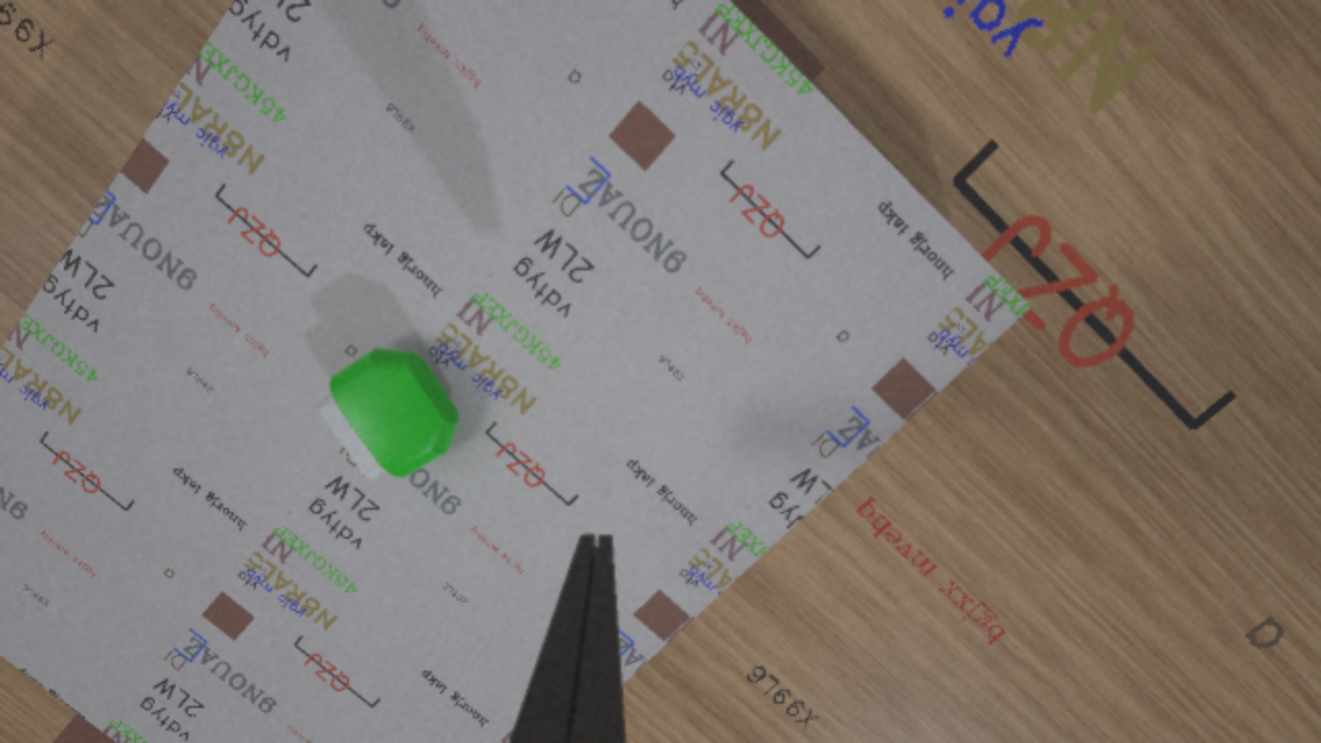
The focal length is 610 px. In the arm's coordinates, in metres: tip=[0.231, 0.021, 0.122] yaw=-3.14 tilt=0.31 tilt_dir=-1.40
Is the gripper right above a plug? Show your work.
Plug: at (391, 413)
Where the gripper would land: (623, 474)
Error right in the image: about -0.049 m
Error up in the image: about 0.016 m
Image right, in the arm's axes = (cos(yaw), sin(yaw)) = (cos(-3.14), sin(-3.14)) = (-1.000, -0.002)
Image up, in the arm's axes = (-sin(yaw), cos(yaw)) = (0.002, -1.000)
Move = error right * image right + error up * image up = -0.049 * (-1.000, -0.002) + 0.016 * (0.002, -1.000) = (0.049, -0.016) m
New position = tip + move = (0.231, 0.021) + (0.049, -0.016) = (0.280, 0.005) m
Length of the move = sqrt(0.049^2 + (-0.016)^2) = 0.052 m
Lined up (within 0.02 m)? 0.052 >= 0.02, so no
